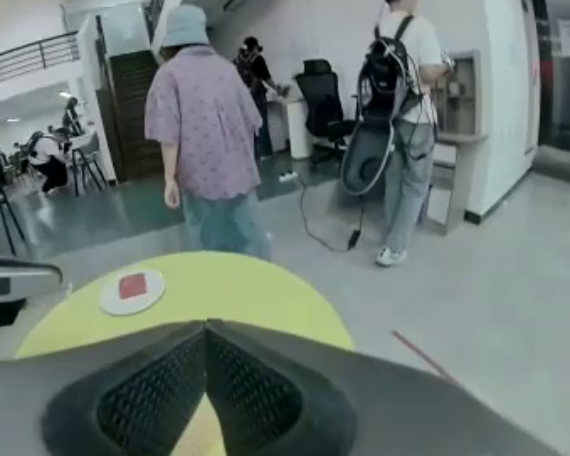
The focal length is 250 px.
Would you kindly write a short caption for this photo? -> A gripper's view over a round table in a bright indoor space where several people are busy in the background.
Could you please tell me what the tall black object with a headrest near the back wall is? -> It is a black office chair.
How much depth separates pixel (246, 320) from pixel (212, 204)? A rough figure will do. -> About 0.7 metres.
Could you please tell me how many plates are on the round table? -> One plate.
